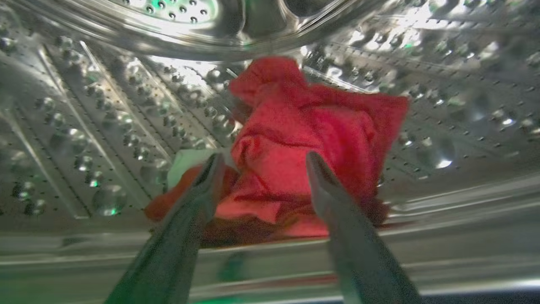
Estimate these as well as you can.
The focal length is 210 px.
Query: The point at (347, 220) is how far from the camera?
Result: 0.070 metres
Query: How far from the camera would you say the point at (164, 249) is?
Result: 0.063 metres
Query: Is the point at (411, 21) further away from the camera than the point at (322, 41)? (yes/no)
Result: no
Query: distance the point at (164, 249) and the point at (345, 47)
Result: 0.283 metres
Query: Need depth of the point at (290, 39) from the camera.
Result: 0.280 metres
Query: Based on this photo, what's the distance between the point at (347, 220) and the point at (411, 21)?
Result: 0.264 metres
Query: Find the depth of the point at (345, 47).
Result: 0.260 metres
